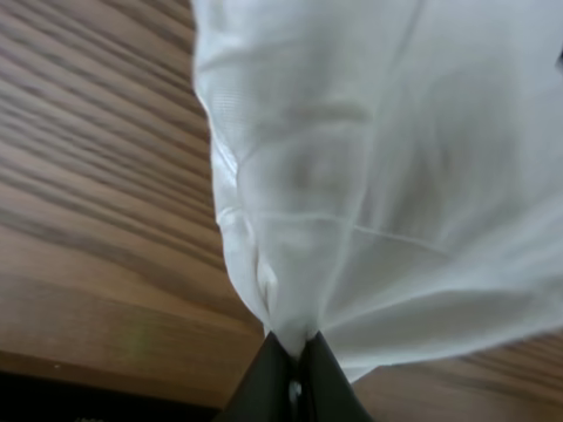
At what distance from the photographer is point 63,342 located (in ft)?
0.687

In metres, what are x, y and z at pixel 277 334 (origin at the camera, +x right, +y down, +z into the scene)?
(-0.001, 0.028, 0.087)

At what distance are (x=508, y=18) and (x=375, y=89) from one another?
49mm

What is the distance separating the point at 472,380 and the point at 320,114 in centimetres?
22.9

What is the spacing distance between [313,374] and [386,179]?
0.111 m

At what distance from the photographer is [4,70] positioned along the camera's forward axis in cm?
12.8

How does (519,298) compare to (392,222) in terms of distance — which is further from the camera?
(519,298)

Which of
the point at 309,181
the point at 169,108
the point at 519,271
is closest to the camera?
the point at 169,108

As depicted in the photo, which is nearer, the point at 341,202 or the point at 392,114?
the point at 392,114

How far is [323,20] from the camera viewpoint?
0.125m

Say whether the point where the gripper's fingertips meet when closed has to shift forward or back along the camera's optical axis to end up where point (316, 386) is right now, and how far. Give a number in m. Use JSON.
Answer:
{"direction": "back", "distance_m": 0.031}

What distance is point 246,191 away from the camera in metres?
0.160

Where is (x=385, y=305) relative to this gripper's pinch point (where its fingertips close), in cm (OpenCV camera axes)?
(5.2, 1.7, 10.6)

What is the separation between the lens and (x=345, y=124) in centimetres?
14.8

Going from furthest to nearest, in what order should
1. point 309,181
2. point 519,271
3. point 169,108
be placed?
point 519,271, point 309,181, point 169,108

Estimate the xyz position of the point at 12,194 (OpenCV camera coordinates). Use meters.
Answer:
(-0.107, -0.007, 0.155)

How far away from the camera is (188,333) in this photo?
211 millimetres

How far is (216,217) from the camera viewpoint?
0.167m

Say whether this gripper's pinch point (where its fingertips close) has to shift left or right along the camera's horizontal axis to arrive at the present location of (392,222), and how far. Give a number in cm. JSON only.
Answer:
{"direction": "right", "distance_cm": 4.8}

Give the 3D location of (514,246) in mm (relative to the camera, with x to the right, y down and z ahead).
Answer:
(118, 18, 187)

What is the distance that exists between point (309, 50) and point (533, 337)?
231mm

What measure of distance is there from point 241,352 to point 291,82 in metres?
0.158

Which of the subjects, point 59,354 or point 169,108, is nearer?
point 169,108

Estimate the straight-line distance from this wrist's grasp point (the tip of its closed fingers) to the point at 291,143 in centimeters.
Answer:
8.3

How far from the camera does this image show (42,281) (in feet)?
0.599

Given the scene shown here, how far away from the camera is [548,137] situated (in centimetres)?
15.5
